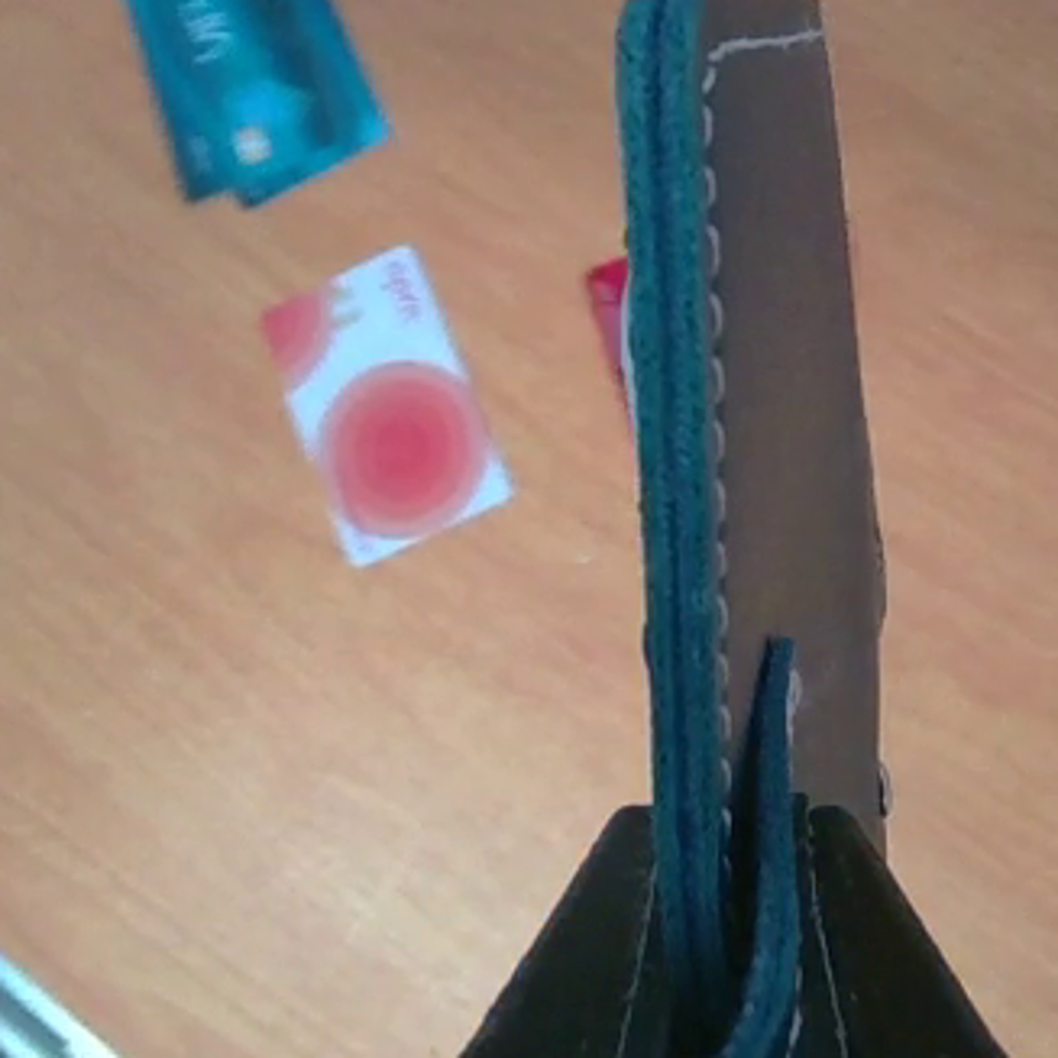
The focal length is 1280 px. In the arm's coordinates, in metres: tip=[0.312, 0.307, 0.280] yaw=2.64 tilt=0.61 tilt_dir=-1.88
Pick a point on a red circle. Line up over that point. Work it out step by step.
Red circle: pixel (402, 438)
Spot straight below the gripper: (730, 872)
Gap right in the picture ≈ -0.135 m
Gap up in the picture ≈ 0.071 m
Picture right, in the arm's axes = (cos(yaw), sin(yaw)) = (cos(2.64), sin(2.64)) = (-0.877, 0.481)
Picture up, in the arm's axes = (-sin(yaw), cos(yaw)) = (-0.481, -0.877)
Move = gap right × picture right + gap up × picture up = -0.135 × (-0.877, 0.481) + 0.071 × (-0.481, -0.877) = (0.084, -0.127) m
Goal = tip + move = (0.312, 0.307) + (0.084, -0.127) = (0.396, 0.180) m
Distance to move = √(0.084² + (-0.127)²) = 0.152 m
Lined up before the move (within 0.02 m)? 0.152 ≥ 0.02, so no
